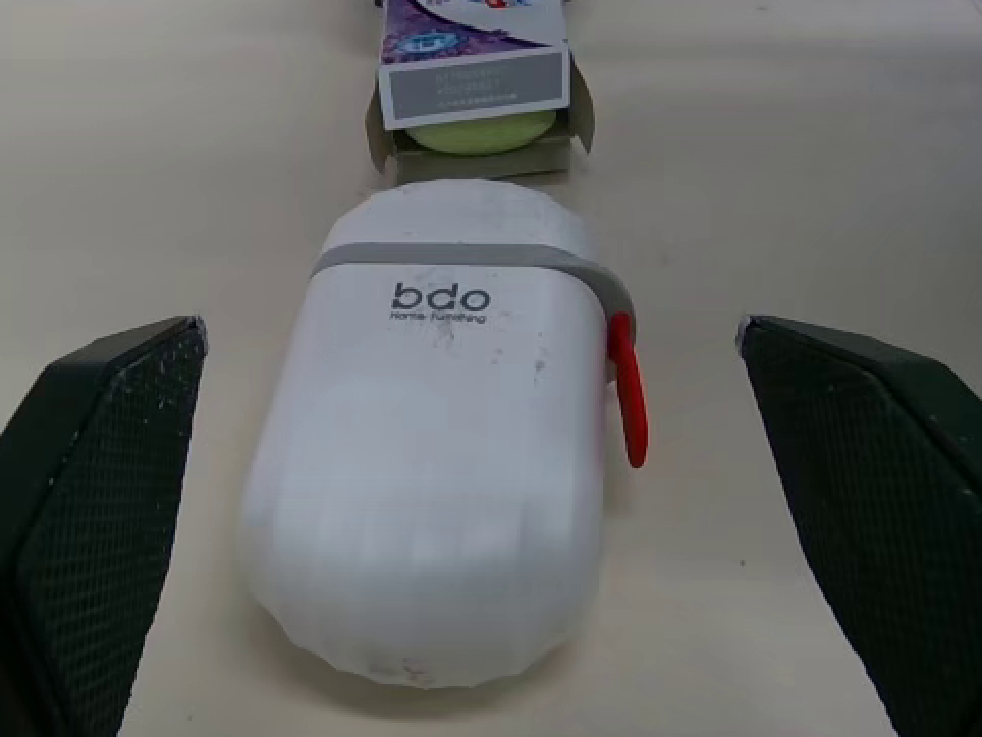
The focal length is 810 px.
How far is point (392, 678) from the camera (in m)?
0.127
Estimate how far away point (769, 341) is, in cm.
9.5
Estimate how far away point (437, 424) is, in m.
0.135
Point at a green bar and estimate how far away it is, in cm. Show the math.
Pixel: (477, 131)
Opposite edges: (420, 145), (551, 128)
Span in the image = sqrt((551 - 420)^2 + (145 - 128)^2) = 132 px
Actual span: about 3.9 cm
Distance = focal length * actual span / span in the image = 810 * 3.9 / 132 = 23.9 cm
